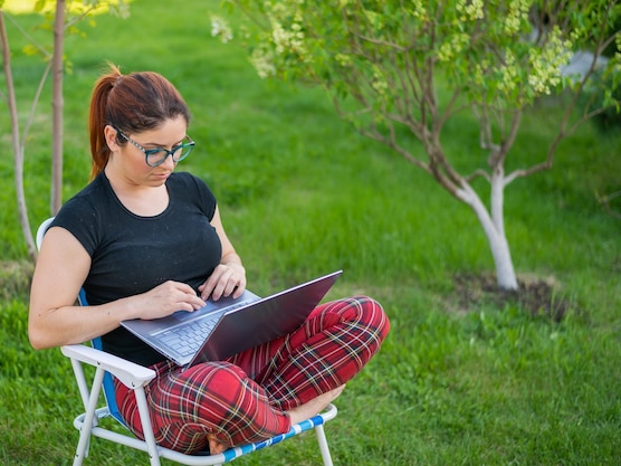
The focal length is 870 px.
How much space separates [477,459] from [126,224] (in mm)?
1671

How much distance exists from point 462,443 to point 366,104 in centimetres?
202

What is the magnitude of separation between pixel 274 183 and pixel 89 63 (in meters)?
3.69

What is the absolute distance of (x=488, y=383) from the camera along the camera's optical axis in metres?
4.02

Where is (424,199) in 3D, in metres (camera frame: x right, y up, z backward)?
(0.84, 0.25, -6.40)

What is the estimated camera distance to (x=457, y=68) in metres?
4.31

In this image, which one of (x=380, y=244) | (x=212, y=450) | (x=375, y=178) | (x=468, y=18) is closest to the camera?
(x=212, y=450)

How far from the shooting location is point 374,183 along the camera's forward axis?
6758 mm

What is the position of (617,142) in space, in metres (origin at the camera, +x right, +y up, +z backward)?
(2.59, 0.77, -7.43)

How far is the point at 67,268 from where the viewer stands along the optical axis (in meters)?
2.63

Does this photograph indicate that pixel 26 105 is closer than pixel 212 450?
No

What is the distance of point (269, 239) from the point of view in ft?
18.5

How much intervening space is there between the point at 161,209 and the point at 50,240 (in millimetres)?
431

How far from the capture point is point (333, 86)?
4.78 metres

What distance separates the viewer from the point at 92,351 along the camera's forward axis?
103 inches

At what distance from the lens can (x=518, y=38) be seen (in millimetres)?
4584

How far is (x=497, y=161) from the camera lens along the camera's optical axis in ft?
16.5

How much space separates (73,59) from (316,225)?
4818 mm

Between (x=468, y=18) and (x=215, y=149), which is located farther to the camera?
(x=215, y=149)

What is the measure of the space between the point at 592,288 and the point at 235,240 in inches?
86.8

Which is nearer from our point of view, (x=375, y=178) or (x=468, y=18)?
(x=468, y=18)

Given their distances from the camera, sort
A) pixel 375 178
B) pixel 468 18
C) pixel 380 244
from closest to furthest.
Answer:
pixel 468 18, pixel 380 244, pixel 375 178

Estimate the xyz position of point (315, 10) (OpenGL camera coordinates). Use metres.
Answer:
(0.03, 1.16, -4.56)
